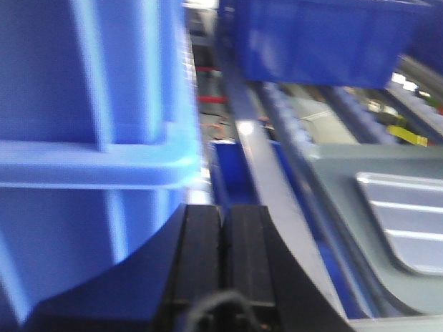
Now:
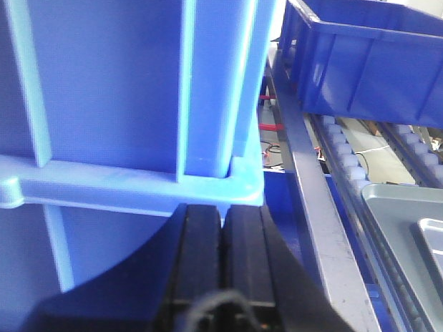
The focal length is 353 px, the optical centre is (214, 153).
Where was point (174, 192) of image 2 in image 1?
[101, 162]
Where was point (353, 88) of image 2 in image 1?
[290, 53]
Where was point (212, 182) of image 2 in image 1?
[142, 149]
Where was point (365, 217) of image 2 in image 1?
[310, 177]
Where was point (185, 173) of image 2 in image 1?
[112, 142]
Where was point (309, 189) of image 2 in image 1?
[255, 156]
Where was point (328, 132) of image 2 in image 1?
[271, 98]
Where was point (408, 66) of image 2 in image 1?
[340, 27]
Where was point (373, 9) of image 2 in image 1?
out of view
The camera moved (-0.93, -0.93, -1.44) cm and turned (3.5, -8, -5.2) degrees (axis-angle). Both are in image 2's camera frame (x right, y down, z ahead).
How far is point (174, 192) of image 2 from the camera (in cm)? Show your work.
Same point in image 1: (101, 162)
Lens distortion: small
With the camera's turn undone = (101, 162) rotated by (-3.5, 8, 5.2) degrees = (152, 175)
Disparity in x = 152 - 174 = -22 px
Pixels from centre = 152 - 214 = -62 px
Depth = (focal length × move right - pixels from centre × move ahead) / disparity = (353 × (-0.93) - (-62) × (-1.44)) / (-22) = (-328.29 - 89.28) / (-22) = -417.57 / (-22) = 19.0 cm
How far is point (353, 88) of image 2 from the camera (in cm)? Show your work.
Same point in image 1: (290, 53)
Lens distortion: small
With the camera's turn undone = (290, 53) rotated by (-3.5, 8, 5.2) degrees = (350, 82)
Disparity in y = 82 - 88 = -6 px, too small to triangulate
Depth ≈ 64.7 cm
